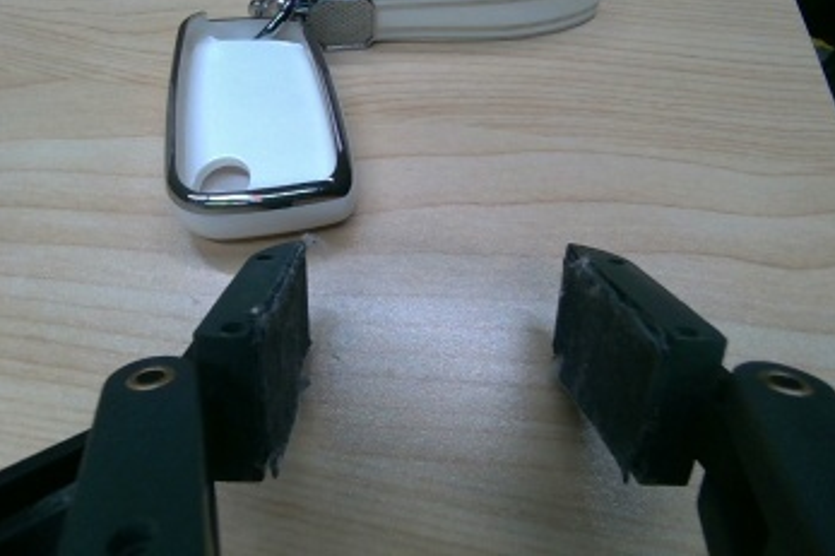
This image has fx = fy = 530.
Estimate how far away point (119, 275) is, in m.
0.117
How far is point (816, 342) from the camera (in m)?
0.110
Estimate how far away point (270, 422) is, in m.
0.071
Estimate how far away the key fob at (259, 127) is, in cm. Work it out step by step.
True size ≈ 4.0 cm
Edge pixels: (167, 127), (342, 127)
Apparent size = 342 - 167 = 175 px
Depth = focal length × true size / apparent size = 530 × 4.0 / 175 = 12.1 cm
